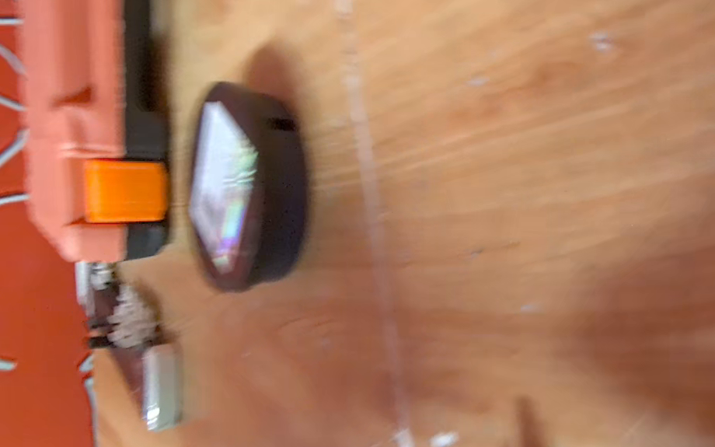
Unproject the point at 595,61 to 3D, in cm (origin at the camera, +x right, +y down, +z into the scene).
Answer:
(5.2, -3.3, 10.8)

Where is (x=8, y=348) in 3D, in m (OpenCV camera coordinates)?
(-0.376, 0.132, 0.658)

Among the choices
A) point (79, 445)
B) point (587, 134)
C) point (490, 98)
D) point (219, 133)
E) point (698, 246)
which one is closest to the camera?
point (698, 246)

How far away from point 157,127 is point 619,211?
0.314 meters

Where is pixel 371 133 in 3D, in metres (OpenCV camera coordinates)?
(0.006, -0.028, 0.180)

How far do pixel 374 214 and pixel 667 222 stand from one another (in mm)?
102

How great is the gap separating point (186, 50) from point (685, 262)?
1.021 ft

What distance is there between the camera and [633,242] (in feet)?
0.330

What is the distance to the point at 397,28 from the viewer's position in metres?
0.167

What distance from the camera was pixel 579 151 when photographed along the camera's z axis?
112mm

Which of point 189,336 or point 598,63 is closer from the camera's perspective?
point 598,63

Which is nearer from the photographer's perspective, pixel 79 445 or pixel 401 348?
pixel 401 348

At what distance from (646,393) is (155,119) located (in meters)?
0.329

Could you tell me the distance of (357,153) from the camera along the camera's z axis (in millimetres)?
188

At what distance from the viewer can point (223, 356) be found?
307 mm

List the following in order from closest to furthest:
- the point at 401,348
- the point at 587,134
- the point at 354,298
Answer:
the point at 587,134, the point at 401,348, the point at 354,298

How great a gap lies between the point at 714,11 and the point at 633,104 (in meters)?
0.021

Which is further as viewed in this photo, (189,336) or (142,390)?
(142,390)

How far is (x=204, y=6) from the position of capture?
311 mm

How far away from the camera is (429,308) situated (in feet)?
0.515

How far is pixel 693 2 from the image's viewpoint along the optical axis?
0.090 metres

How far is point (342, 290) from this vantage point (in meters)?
0.199

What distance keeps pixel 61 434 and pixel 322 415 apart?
58.2cm
